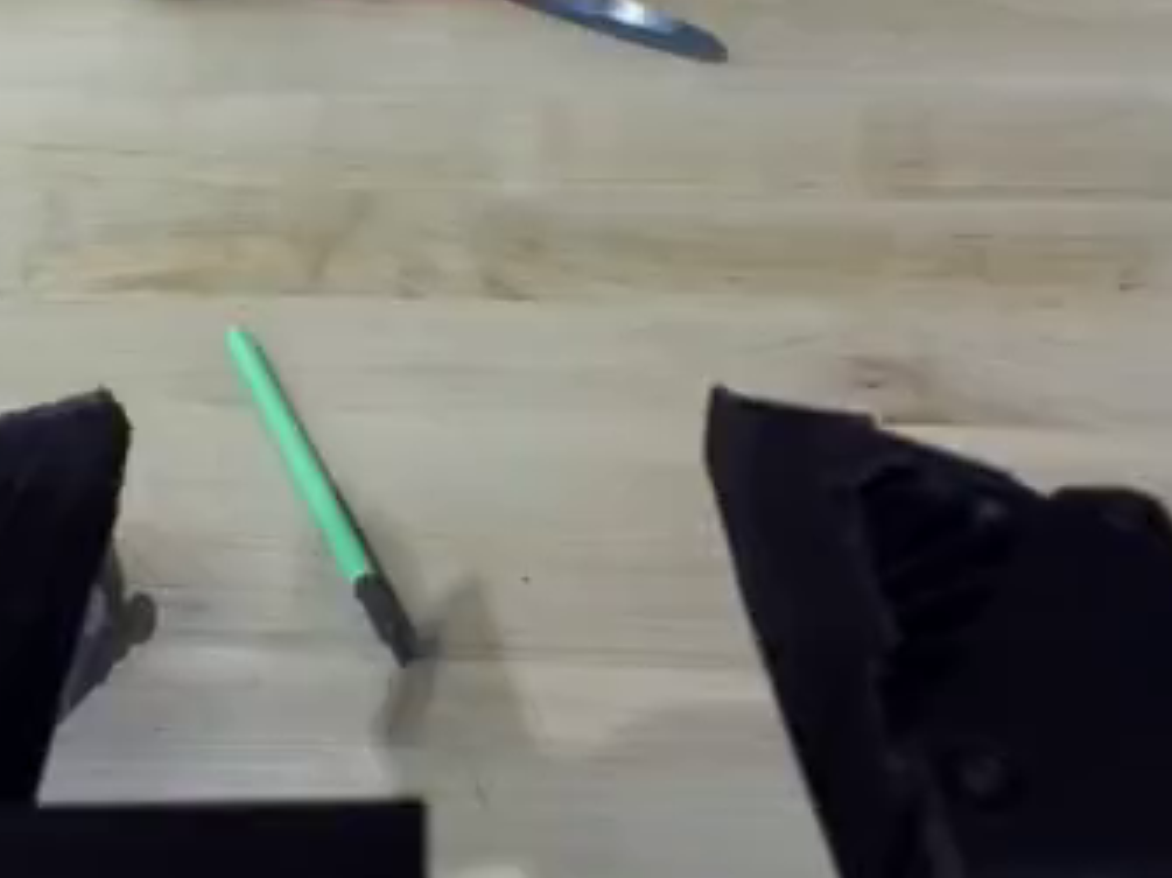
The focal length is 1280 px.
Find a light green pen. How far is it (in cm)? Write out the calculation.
Pixel: (316, 491)
Opposite edges: (228, 329), (412, 663)
Size in the image = sqrt((412 - 228)^2 + (663 - 329)^2) = 381 px
Real size: about 14.5 cm
Depth = focal length * real size / size in the image = 1280 * 14.5 / 381 = 48.7 cm
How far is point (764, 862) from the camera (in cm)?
42.3
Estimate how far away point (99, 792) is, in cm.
45.0
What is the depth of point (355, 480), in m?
0.478
